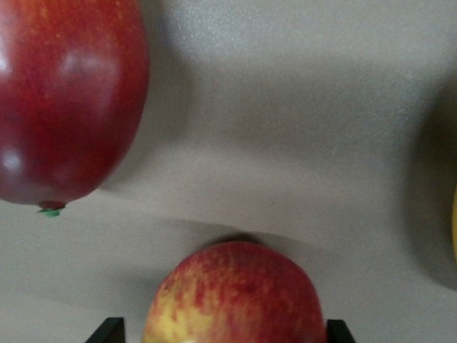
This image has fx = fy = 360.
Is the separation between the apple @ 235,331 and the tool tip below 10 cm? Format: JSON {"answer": true}
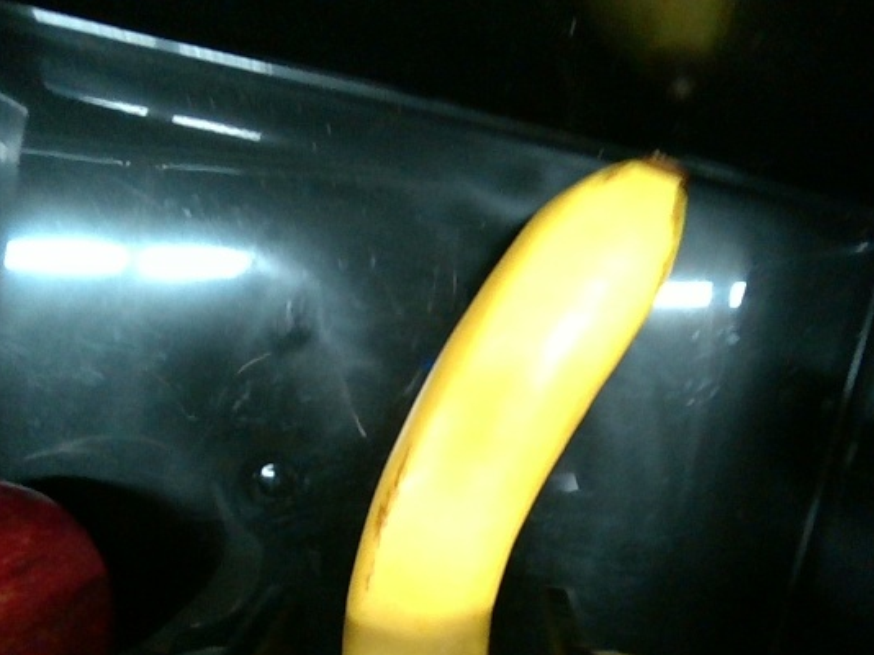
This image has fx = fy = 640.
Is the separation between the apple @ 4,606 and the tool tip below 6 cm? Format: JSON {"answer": false}
